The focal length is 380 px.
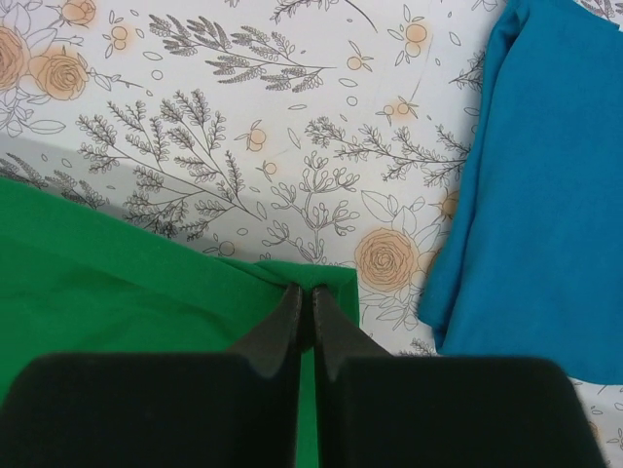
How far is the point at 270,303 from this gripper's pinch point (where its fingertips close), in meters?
0.02

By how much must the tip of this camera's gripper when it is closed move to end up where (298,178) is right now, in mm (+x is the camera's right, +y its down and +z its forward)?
(-7, -55, 83)

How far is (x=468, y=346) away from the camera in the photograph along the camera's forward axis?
0.22 meters

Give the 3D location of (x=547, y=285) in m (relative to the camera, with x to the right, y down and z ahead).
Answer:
(0.133, 0.026, 0.213)

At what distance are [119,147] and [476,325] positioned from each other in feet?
0.76

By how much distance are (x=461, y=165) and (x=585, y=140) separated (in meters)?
0.07

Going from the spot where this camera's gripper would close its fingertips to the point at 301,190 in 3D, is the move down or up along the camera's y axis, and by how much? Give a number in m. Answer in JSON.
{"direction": "up", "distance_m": 0.048}

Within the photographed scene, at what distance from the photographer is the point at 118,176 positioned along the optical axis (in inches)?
8.91

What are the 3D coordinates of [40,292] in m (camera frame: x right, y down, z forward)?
(-0.152, 0.031, 0.212)

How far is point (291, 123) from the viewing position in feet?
0.76

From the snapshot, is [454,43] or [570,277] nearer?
[570,277]

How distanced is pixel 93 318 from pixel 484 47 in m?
0.28

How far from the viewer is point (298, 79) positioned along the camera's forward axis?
0.23m

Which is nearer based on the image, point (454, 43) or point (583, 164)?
point (583, 164)

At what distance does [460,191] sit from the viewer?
222 millimetres

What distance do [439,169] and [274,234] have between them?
0.11 m

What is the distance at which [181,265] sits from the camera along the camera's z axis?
0.513ft

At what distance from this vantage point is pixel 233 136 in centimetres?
22.9

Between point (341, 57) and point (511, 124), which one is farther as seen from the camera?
point (341, 57)

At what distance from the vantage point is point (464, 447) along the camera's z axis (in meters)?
0.03

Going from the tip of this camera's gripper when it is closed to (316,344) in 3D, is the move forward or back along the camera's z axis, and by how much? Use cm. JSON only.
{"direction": "back", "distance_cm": 6.4}

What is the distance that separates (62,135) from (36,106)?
22 millimetres

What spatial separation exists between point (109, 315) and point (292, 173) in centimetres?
13.3

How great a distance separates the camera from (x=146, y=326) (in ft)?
0.70

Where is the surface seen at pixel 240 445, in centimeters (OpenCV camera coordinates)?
(-0.7, 2.1, 3.9)
